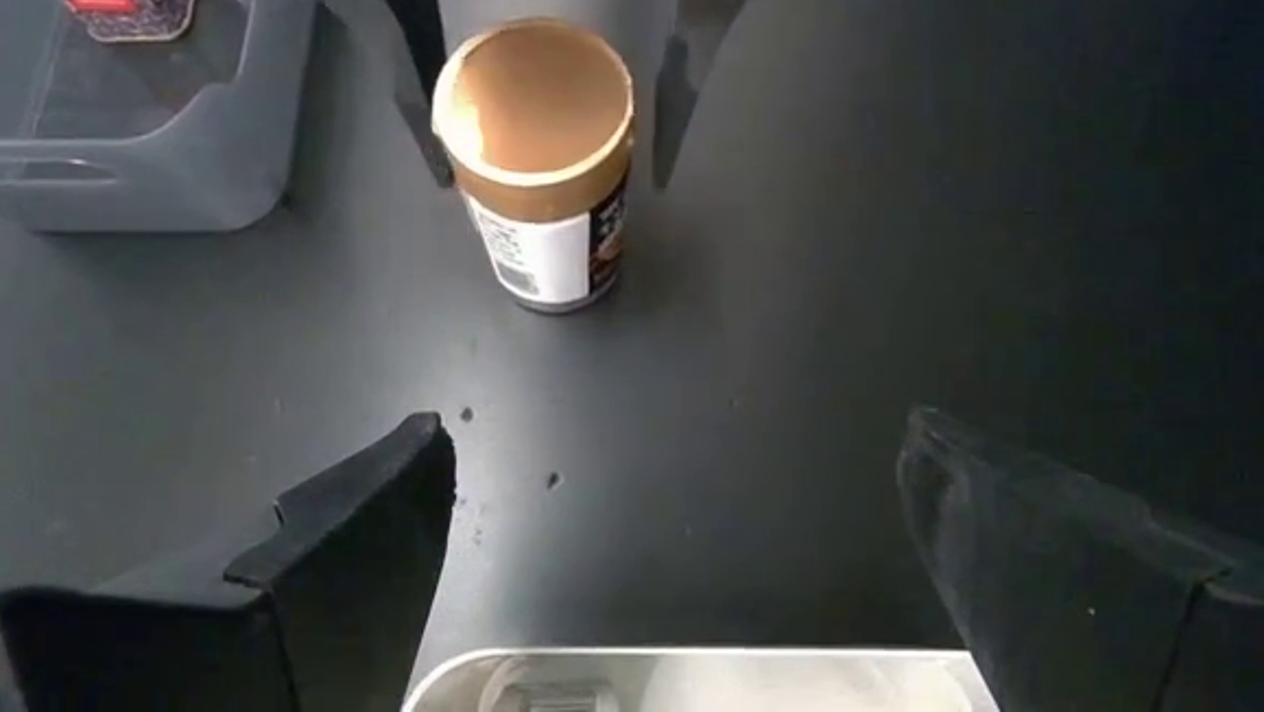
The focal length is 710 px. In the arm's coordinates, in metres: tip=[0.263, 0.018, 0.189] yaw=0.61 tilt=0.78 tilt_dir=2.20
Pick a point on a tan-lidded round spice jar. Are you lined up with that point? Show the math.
Tan-lidded round spice jar: at (533, 88)
Going straight down, the gripper lands at: (650, 568)
Error right in the image ≈ -0.034 m
Error up in the image ≈ 0.116 m
Image right, in the arm's axes = (cos(yaw), sin(yaw)) = (cos(0.61), sin(0.61)) = (0.820, 0.573)
Image up, in the arm's axes = (-sin(yaw), cos(yaw)) = (-0.573, 0.820)
Move = error right × image right + error up × image up = -0.034 × (0.820, 0.573) + 0.116 × (-0.573, 0.820) = (-0.094, 0.076) m
New position = tip + move = (0.263, 0.018) + (-0.094, 0.076) = (0.169, 0.094) m
Distance to move = √((-0.094)² + 0.076²) = 0.121 m
Lined up (within 0.02 m)? 0.121 ≥ 0.02, so no
